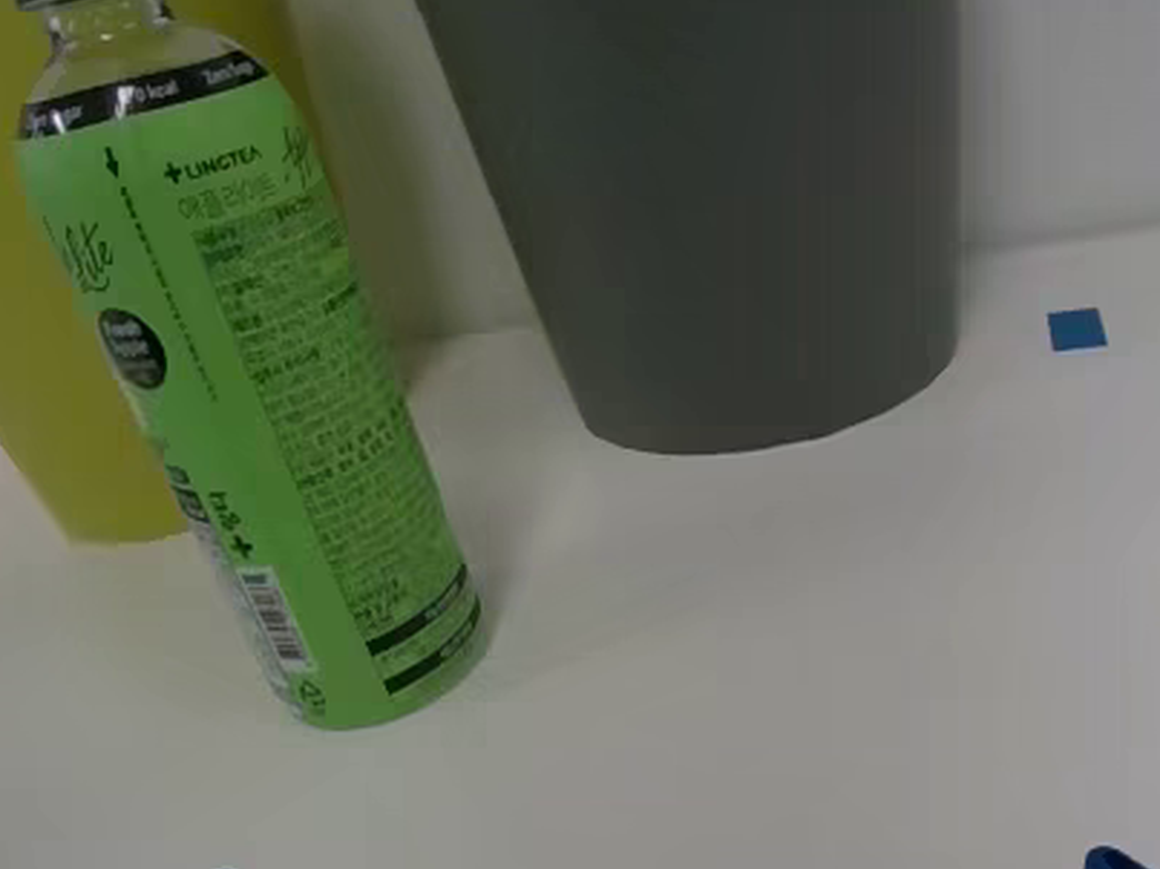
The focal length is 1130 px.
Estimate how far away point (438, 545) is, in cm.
30.6
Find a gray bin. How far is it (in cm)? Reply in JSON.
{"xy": [700, 18], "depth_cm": 32.1}
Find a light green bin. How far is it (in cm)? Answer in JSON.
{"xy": [44, 378], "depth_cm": 41.2}
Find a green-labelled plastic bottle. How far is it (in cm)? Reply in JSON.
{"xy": [246, 320], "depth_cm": 25.1}
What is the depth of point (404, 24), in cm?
50.5
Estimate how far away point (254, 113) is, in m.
0.243
